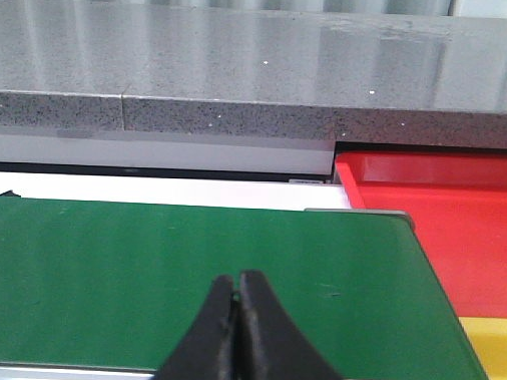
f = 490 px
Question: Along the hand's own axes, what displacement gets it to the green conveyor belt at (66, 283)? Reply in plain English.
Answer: Using the gripper's own axes, the move from the fingertips to the green conveyor belt at (66, 283) is 3.9 inches to the left, 3.4 inches down and 5.7 inches forward.

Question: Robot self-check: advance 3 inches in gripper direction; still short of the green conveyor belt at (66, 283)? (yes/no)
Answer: yes

